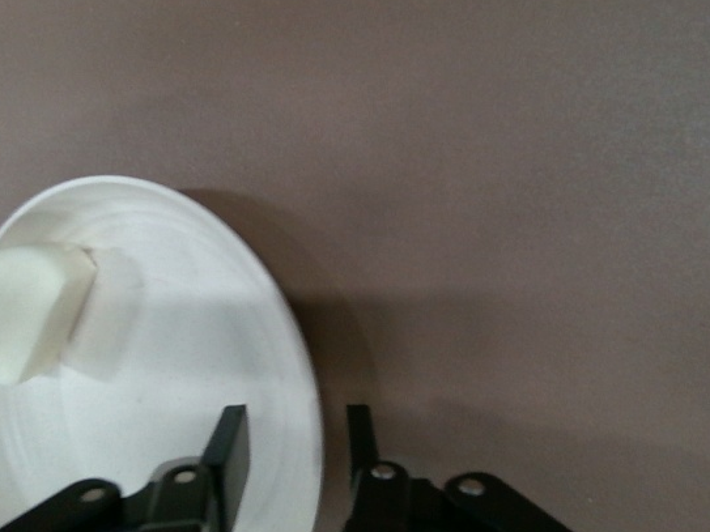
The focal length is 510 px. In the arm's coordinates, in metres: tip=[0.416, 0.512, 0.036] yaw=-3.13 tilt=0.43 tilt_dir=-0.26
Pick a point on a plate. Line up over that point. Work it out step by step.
Plate: pixel (187, 332)
Where the gripper would land: (308, 423)
Error right in the picture ≈ -0.052 m
Error up in the picture ≈ 0.028 m
Picture right, in the arm's axes = (cos(yaw), sin(yaw)) = (cos(-3.13), sin(-3.13)) = (-1.000, -0.012)
Picture up, in the arm's axes = (-sin(yaw), cos(yaw)) = (0.012, -1.000)
Move = error right × picture right + error up × picture up = -0.052 × (-1.000, -0.012) + 0.028 × (0.012, -1.000) = (0.052, -0.027) m
New position = tip + move = (0.416, 0.512) + (0.052, -0.027) = (0.468, 0.485) m
Length of the move = √(0.052² + (-0.027)²) = 0.059 m
Lined up already (within 0.02 m)? 0.059 ≥ 0.02, so no
